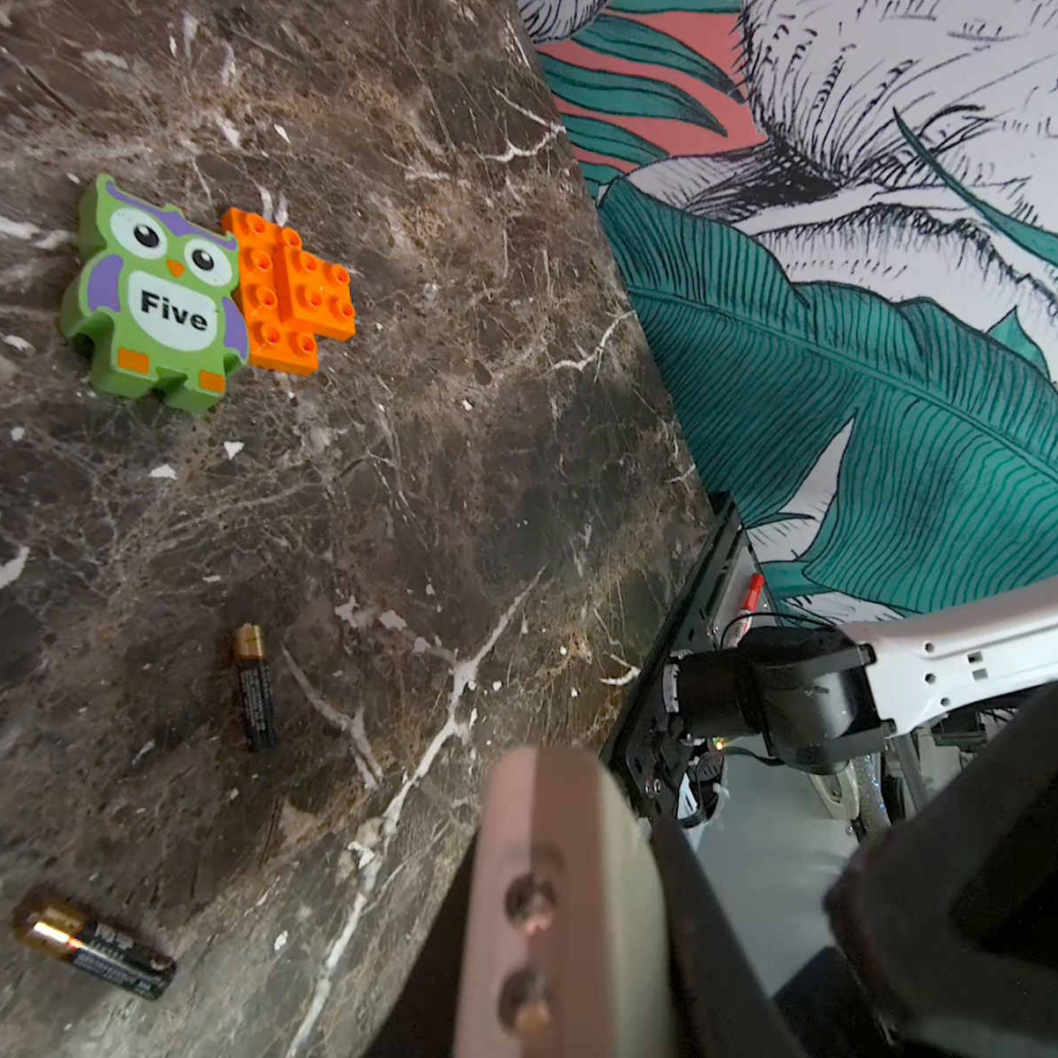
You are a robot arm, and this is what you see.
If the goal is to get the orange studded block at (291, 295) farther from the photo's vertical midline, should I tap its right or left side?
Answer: Right
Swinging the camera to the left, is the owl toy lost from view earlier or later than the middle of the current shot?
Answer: Later
